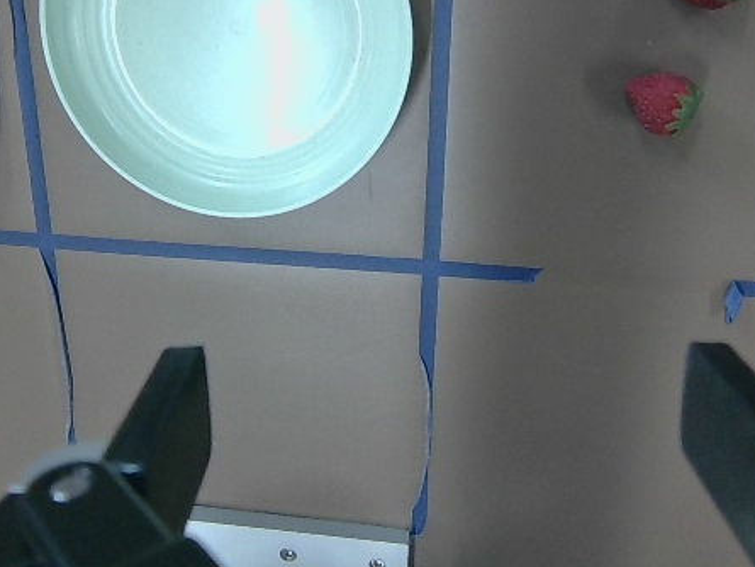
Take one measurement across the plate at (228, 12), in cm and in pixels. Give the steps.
Real span ≈ 19.5 cm
Edges: (41, 24), (411, 24)
Span in pixels = 411 - 41 = 370 px
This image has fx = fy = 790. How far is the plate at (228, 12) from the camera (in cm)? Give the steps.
Depth = focal length · real span / span in pixels = 790 · 19.5 / 370 = 41.6 cm
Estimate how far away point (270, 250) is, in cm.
46.9
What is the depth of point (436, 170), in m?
0.44
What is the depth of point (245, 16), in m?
0.42
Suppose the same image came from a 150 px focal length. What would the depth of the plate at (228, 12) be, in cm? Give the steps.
Depth = focal length · real span / span in pixels = 150 · 19.5 / 370 = 7.9 cm
